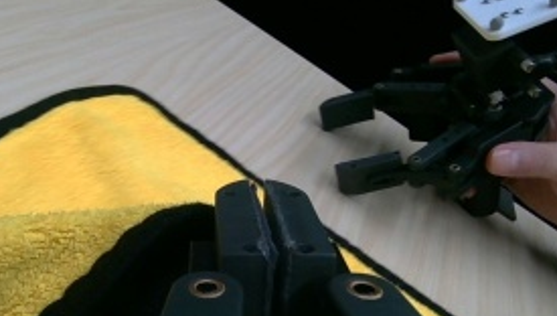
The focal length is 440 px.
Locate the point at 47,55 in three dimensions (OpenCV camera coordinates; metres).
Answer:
(-0.139, -0.062, 0.251)

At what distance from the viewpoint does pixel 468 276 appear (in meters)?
0.299

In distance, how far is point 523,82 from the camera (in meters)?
0.269

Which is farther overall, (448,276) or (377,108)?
(377,108)

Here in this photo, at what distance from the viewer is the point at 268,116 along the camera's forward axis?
1.067 ft

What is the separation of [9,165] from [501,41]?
26.4cm

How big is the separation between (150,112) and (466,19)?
0.188m

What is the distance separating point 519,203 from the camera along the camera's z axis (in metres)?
0.426

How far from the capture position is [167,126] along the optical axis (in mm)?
252

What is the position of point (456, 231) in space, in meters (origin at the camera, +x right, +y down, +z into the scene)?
(0.127, 0.054, 0.334)

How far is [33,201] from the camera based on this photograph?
0.173 metres

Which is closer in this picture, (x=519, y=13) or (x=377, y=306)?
(x=377, y=306)

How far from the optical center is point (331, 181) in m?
0.303

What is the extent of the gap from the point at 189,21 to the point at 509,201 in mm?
317

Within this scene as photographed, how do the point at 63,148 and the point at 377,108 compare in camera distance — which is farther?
the point at 377,108

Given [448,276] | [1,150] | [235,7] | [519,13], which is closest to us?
[1,150]

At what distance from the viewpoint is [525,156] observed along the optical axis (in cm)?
27.1

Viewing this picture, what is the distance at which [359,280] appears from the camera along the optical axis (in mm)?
73

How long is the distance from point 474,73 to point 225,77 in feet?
0.544

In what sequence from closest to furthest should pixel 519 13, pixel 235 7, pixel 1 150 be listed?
pixel 1 150 → pixel 519 13 → pixel 235 7

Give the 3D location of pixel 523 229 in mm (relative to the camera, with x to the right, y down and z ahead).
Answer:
(202, 61, 393)

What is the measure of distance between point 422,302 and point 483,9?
16.9 centimetres
